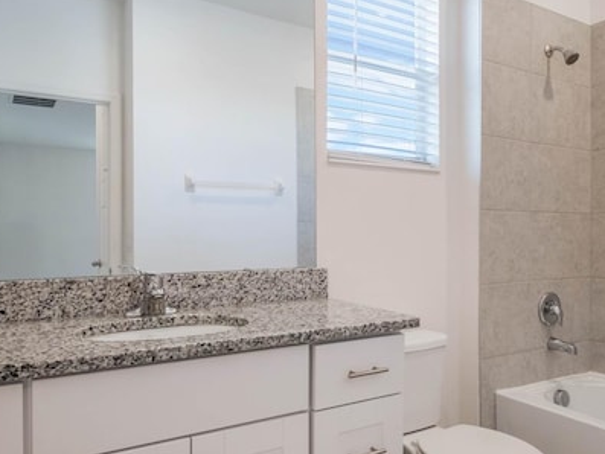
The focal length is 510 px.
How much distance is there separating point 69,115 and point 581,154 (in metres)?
2.22

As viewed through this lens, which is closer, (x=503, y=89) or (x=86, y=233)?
(x=86, y=233)

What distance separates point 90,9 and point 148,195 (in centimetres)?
56

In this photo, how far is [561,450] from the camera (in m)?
1.91

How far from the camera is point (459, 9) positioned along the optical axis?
221cm

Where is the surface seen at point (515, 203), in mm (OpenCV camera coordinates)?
(959, -106, 2208)

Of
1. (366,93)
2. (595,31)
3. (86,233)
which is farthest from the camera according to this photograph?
(595,31)

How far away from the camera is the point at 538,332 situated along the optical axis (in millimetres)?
2286

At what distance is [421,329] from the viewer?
2047mm

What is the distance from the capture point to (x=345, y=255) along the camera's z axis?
1.96m

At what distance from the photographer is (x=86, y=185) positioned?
5.15 ft

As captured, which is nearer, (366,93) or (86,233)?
(86,233)

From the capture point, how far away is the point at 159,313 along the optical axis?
152cm

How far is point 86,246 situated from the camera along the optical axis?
156cm

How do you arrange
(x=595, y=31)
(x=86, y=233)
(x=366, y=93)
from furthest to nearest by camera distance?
(x=595, y=31) → (x=366, y=93) → (x=86, y=233)

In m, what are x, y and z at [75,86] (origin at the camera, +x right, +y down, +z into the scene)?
(-0.64, -0.40, 1.56)

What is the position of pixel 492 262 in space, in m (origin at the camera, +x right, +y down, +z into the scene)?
(0.83, 0.16, 2.15)

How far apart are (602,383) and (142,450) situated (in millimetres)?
2147

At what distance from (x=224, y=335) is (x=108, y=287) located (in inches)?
21.8

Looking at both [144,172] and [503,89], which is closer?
[144,172]

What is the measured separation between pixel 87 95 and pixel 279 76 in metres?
0.62

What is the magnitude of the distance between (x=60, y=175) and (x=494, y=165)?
63.9 inches

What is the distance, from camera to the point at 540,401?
2.07 metres
